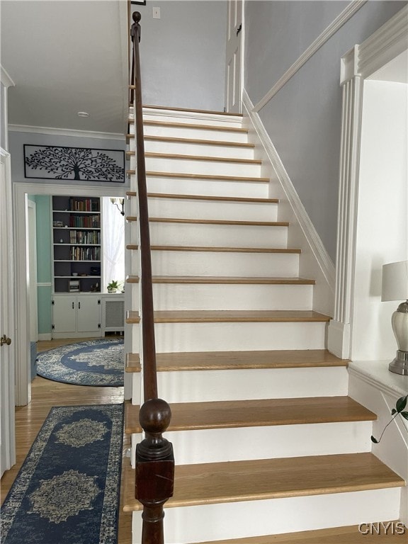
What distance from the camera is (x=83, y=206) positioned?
721 centimetres

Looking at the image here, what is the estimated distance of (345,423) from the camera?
5.70 ft

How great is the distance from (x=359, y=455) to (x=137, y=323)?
3.74 ft

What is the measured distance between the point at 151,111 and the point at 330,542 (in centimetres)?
338

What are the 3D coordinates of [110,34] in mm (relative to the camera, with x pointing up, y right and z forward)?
(1508, -591, 2566)

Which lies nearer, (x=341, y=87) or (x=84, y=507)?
(x=341, y=87)

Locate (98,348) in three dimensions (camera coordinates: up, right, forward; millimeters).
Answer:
(-1214, -1677, 6445)

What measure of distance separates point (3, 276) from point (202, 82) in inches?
144

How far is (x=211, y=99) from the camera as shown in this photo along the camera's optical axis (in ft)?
17.6

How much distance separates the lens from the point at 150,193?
271 centimetres

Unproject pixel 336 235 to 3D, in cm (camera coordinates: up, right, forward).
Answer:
(19, 69, 209)

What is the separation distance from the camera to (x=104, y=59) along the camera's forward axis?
2.88 metres

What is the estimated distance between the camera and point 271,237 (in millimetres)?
2781

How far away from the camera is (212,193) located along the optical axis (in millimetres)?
3016

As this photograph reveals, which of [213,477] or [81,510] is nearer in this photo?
[213,477]

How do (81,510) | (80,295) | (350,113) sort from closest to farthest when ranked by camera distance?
(350,113), (81,510), (80,295)

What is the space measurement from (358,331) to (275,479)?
2.58 ft

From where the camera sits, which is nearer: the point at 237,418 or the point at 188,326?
the point at 237,418

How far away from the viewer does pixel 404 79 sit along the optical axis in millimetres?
1811

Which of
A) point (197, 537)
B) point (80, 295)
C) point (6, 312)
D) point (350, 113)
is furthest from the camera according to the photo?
point (80, 295)

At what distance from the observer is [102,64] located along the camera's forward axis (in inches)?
117

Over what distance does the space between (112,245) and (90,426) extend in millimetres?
4374

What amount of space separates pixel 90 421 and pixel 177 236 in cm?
217
